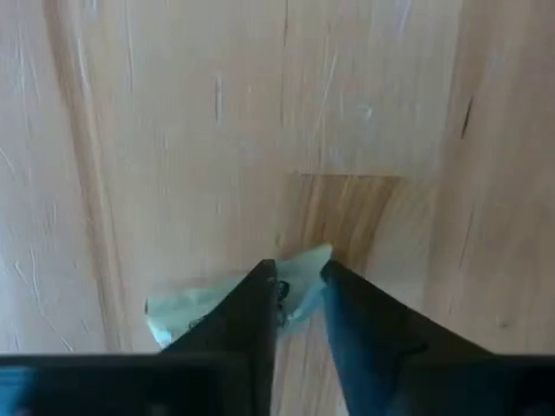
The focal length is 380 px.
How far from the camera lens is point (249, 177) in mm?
104

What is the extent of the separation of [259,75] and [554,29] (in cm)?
7.0

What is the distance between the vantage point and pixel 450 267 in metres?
0.108

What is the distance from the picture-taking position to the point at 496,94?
3.68 inches

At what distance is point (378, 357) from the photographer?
65 millimetres

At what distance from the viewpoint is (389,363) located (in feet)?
0.200

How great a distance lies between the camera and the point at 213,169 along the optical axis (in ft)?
0.340

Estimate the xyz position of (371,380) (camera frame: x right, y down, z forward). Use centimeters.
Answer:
(1.7, 3.2, 6.8)

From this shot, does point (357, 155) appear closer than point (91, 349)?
Yes

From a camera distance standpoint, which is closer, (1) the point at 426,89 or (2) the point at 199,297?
(1) the point at 426,89

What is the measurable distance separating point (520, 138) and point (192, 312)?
0.102 metres

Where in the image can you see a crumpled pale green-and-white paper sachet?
(197,311)

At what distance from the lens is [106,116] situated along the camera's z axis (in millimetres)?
101

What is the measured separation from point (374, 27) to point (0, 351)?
0.158m

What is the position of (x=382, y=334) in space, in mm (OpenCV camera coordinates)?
(18, 22, 65)

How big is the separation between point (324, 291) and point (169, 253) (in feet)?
0.155

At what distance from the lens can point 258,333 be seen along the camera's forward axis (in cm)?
6.5
